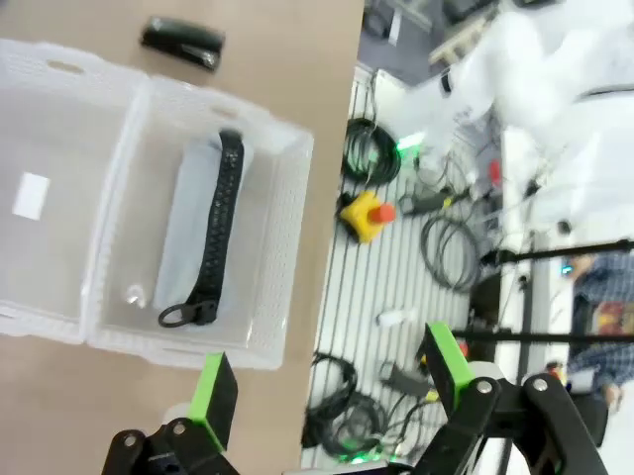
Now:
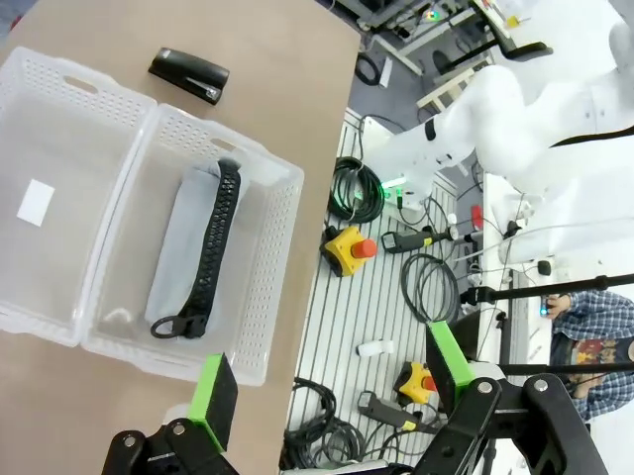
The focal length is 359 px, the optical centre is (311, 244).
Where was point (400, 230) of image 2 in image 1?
[418, 192]
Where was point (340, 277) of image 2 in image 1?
[358, 244]
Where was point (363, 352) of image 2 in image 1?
[383, 322]
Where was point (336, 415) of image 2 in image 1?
[357, 388]
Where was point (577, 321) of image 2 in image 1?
[596, 283]
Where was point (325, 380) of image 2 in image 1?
[346, 352]
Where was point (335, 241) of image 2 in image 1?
[350, 208]
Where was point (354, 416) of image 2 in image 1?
[376, 388]
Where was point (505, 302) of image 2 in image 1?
[526, 265]
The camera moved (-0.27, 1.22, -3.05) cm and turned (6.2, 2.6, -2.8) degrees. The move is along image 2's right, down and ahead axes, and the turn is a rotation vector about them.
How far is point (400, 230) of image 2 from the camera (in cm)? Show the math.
In image 1: (418, 192)
Lens distortion: small
With the camera's turn undone = (418, 192) rotated by (-6.2, -2.6, 2.8) degrees = (401, 236)
Parallax in y = 236 − 230 = 6 px, too small to triangulate
Depth ≈ 81.5 cm
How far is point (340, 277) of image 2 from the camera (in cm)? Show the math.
In image 1: (358, 244)
Lens distortion: small
With the camera's turn undone = (358, 244) rotated by (-6.2, -2.6, 2.8) degrees = (341, 285)
Parallax in y = 285 − 277 = 8 px, too small to triangulate
Depth ≈ 70.6 cm
